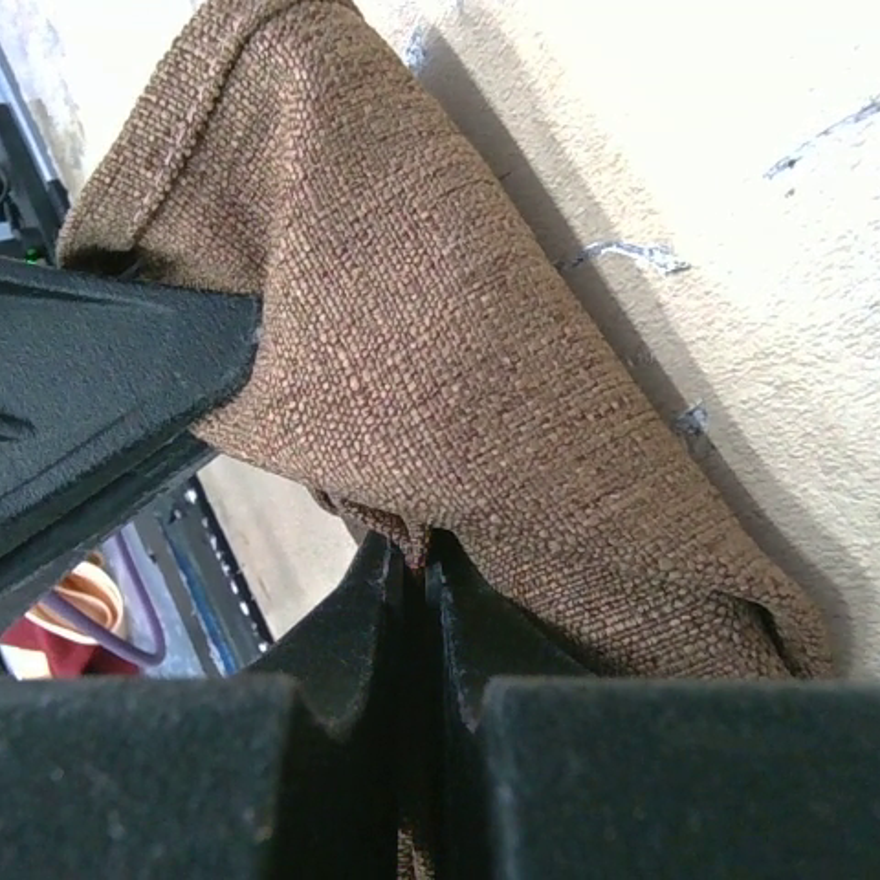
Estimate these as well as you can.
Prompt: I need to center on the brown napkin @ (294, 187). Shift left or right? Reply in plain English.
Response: Aligning the TCP with the brown napkin @ (294, 187) requires a shift to the left.

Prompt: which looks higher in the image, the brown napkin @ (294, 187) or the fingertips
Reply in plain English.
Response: In the image, the brown napkin @ (294, 187) appears higher than the fingertips.

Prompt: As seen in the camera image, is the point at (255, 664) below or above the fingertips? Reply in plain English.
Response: In the camera image, the point at (255, 664) is below the fingertips.

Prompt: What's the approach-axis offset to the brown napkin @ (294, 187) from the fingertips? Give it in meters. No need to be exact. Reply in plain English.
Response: The forward distance from the fingertips along the gripper's axis to the brown napkin @ (294, 187) is 0.01m.

